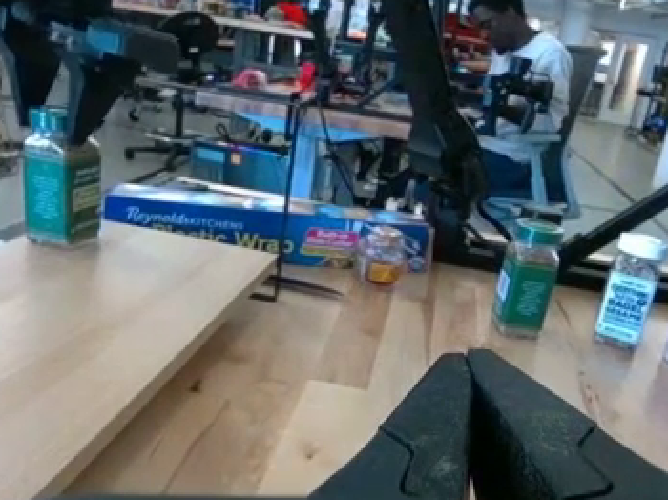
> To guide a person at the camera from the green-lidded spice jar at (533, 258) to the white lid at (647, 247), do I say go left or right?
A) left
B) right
B
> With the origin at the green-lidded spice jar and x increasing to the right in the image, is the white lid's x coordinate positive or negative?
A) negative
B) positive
B
